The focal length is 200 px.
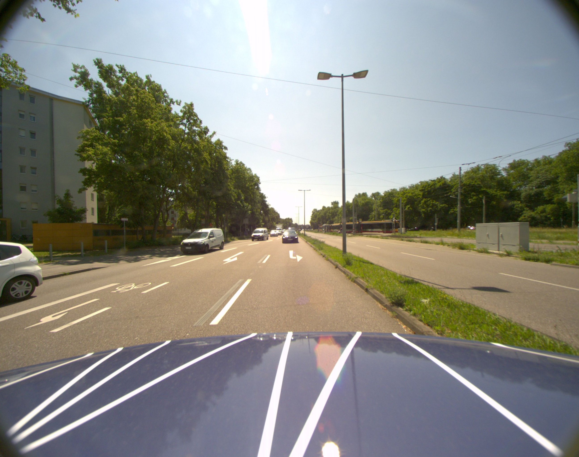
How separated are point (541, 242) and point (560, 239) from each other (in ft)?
13.4

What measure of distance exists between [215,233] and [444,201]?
64294mm

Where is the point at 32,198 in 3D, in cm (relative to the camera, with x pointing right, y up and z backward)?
(-3829, 472, -3010)

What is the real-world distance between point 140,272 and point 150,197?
34.4 feet

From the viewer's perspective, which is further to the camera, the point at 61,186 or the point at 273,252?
the point at 61,186

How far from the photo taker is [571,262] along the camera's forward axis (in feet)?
26.2

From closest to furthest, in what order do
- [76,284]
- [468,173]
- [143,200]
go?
[76,284] < [143,200] < [468,173]

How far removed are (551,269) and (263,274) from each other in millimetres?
11327

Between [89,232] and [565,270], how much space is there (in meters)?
28.4

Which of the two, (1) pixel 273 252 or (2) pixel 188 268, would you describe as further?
(1) pixel 273 252

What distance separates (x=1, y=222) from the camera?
27.4 metres

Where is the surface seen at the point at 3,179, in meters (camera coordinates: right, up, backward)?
(-40.78, 7.21, -28.90)

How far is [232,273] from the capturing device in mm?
7949

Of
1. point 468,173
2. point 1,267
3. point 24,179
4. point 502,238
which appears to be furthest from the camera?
point 468,173

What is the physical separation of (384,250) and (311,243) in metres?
6.75

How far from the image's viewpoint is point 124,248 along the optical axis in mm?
17512

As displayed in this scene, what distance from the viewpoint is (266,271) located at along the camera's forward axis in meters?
8.02

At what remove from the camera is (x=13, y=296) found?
4.80 metres

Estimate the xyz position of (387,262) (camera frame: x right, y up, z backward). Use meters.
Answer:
(4.48, -1.50, -9.46)

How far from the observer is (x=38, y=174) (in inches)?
1323

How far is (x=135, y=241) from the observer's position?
2125 centimetres

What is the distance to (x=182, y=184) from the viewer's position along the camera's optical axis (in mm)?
23040

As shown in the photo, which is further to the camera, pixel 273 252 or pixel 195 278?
pixel 273 252
